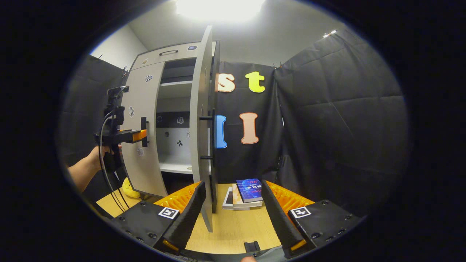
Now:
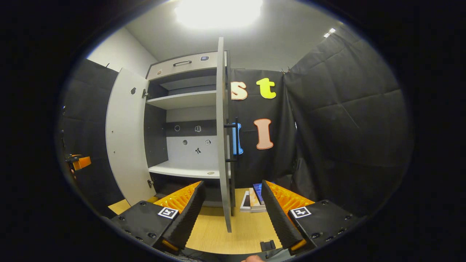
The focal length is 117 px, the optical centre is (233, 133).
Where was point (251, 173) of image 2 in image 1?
[234, 169]
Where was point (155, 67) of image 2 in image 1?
[141, 57]
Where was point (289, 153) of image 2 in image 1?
[274, 149]
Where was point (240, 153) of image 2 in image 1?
[224, 146]
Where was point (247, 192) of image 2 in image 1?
[230, 189]
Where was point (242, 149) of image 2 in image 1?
[226, 142]
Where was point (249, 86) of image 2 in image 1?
[238, 78]
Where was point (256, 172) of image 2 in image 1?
[239, 168]
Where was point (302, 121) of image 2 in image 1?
[289, 117]
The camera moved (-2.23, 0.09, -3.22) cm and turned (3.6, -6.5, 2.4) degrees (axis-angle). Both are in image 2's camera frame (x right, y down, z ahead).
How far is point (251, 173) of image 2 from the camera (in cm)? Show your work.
Same point in image 1: (234, 169)
Lens distortion: too large to triangulate
Estimated depth ~ 101.1 cm
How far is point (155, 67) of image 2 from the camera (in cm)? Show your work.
Same point in image 1: (141, 57)
Lens distortion: too large to triangulate
Estimated depth ~ 48.3 cm
